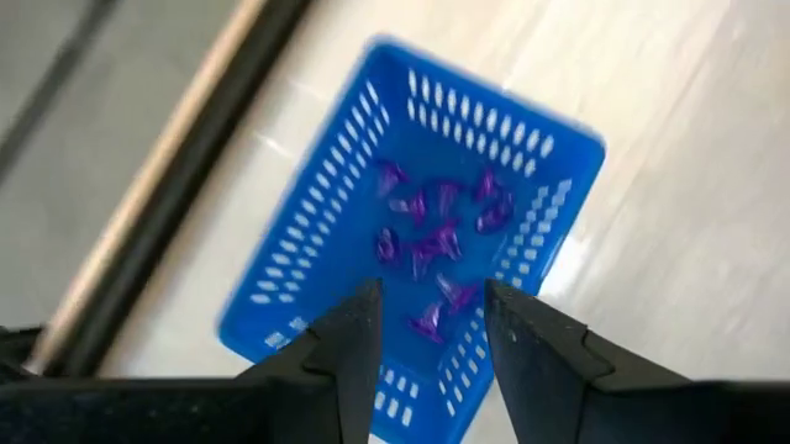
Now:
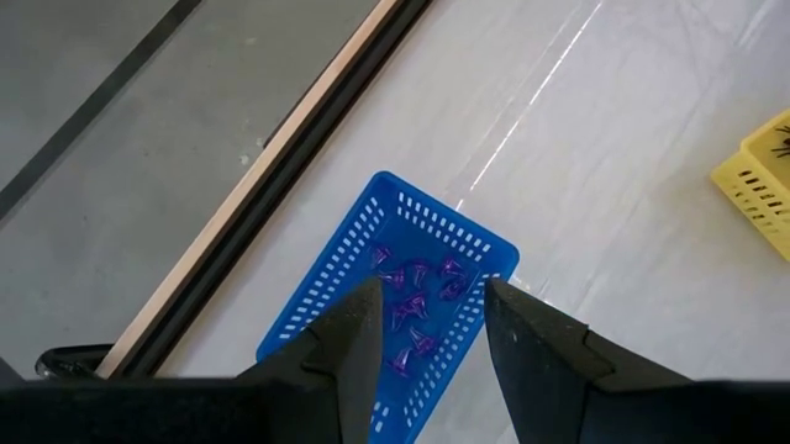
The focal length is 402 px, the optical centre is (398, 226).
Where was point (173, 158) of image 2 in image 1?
[156, 117]
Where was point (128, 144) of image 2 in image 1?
[107, 106]
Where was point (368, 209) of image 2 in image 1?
[365, 107]
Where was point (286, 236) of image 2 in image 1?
[258, 163]
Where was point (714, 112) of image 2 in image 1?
out of view
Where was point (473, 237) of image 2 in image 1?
[526, 132]
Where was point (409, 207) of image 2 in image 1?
[425, 97]
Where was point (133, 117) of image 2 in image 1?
[108, 76]
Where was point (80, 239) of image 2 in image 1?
[72, 213]
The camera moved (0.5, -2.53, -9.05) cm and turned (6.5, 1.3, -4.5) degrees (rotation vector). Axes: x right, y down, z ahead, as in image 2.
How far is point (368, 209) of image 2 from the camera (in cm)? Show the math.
Match in image 1: (365, 107)
Lens distortion: small
With the camera's turn undone = (365, 107) rotated by (-6.5, -1.3, 4.5) degrees = (364, 152)
Disparity in y = 152 - 209 = -57 px
Pixels from centre = 152 - 226 = -74 px
Depth = (focal length × move down - pixels from centre × move ahead) / disparity = (402 × (-2.53) - (-74) × (-9.05)) / (-57) = (-1017.06 - 669.7) / (-57) = -1686.76 / (-57) = 29.6 cm
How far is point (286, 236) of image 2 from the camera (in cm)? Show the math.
Match in image 1: (258, 163)
Lens distortion: small
With the camera's turn undone = (258, 163) rotated by (-6.5, -1.3, 4.5) degrees = (253, 198)
Disparity in y = 198 - 236 = -38 px
Pixels from centre = 198 - 226 = -28 px
Depth = (focal length × move down - pixels from centre × move ahead) / disparity = (402 × (-2.53) - (-28) × (-9.05)) / (-38) = (-1017.06 - 253.4) / (-38) = -1270.46 / (-38) = 33.4 cm
